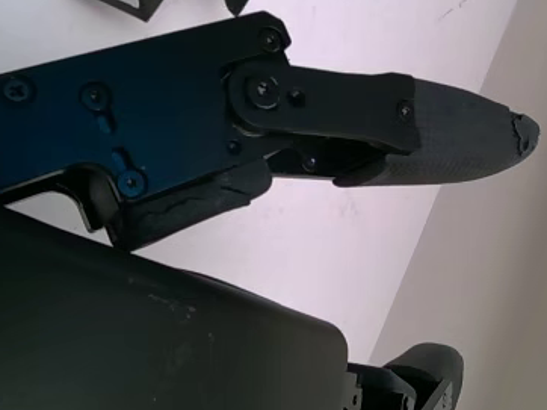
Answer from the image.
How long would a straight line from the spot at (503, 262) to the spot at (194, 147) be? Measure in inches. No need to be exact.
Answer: 29 inches
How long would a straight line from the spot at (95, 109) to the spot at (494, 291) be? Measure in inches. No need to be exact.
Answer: 30 inches
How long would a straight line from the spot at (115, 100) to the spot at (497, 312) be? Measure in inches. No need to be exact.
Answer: 29 inches
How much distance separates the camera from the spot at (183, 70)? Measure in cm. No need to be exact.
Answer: 9 centimeters
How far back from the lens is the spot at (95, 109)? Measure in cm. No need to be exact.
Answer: 8 centimeters
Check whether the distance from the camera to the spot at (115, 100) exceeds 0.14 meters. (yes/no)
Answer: no
